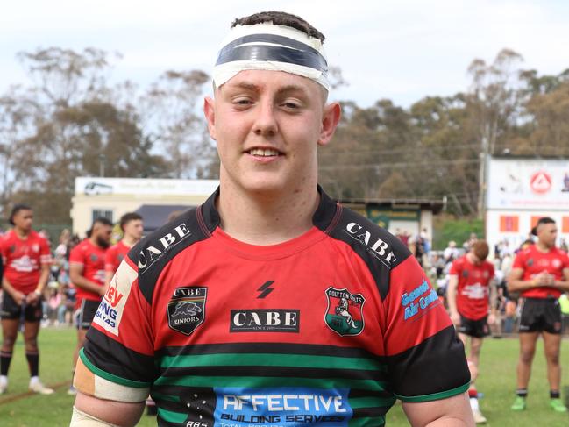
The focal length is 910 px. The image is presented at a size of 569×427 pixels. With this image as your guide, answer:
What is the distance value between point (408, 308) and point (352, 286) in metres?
0.16

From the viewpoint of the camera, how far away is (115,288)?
2.54 m

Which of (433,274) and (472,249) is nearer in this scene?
(472,249)

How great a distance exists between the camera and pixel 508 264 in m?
26.2

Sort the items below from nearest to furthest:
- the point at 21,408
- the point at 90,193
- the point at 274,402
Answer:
the point at 274,402 → the point at 21,408 → the point at 90,193

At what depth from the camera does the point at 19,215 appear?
1247cm

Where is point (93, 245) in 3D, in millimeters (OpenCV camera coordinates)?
(-2579, 426, 12320)

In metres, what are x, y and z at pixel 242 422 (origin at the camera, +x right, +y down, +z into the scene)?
(-0.11, 0.54, 2.38)

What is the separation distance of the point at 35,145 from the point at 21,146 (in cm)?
116

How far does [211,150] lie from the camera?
64.6m

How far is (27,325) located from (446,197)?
193 feet

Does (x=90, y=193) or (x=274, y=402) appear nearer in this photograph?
(x=274, y=402)

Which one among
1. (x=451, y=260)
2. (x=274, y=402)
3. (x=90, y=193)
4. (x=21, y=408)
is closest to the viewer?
(x=274, y=402)

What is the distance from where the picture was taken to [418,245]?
88.8ft

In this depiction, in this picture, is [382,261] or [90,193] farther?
[90,193]

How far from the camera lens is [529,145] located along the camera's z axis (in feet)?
213

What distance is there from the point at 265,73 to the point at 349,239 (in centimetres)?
52

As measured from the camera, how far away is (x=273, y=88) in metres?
2.46

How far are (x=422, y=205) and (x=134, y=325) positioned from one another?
44.9 meters

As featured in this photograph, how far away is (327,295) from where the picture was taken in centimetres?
244

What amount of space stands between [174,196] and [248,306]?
49618 mm

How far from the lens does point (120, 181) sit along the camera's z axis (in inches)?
2064

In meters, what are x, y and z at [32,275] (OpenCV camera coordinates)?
(-3.50, 0.87, 12.70)
